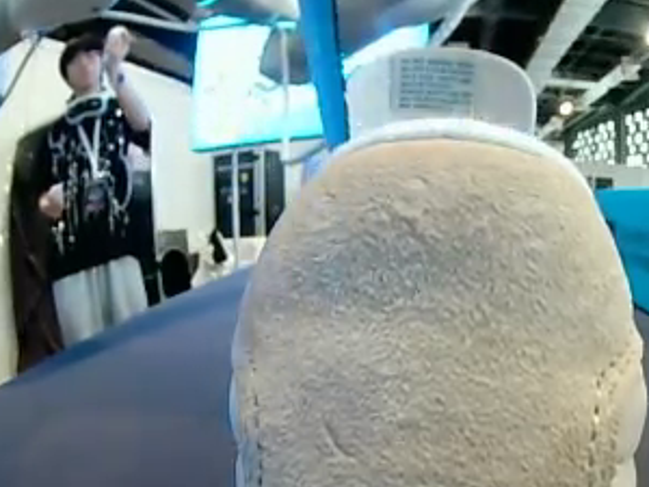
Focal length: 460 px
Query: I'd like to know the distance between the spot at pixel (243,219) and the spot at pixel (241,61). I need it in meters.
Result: Around 2.994m, point to point.
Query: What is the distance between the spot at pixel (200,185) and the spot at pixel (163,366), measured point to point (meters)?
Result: Looks like 4.684m.
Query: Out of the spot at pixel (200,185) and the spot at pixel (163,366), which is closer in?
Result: The spot at pixel (163,366) is closest.
